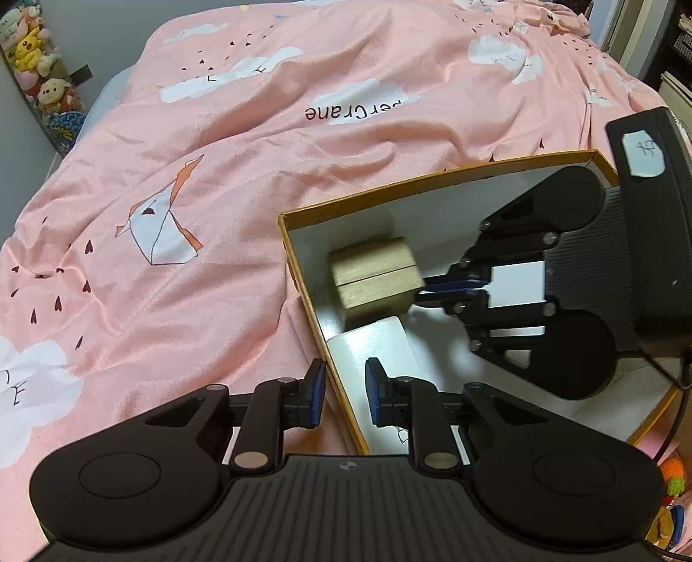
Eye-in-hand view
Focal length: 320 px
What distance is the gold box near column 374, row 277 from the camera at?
Depth: 7.7 in.
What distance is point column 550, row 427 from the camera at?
Depth: 2.4 in.
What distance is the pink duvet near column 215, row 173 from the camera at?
Depth: 9.9 in.
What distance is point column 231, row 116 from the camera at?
Depth: 11.1 in.
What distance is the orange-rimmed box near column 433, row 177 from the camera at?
Depth: 6.9 in.
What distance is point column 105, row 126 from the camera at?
Depth: 10.5 in.
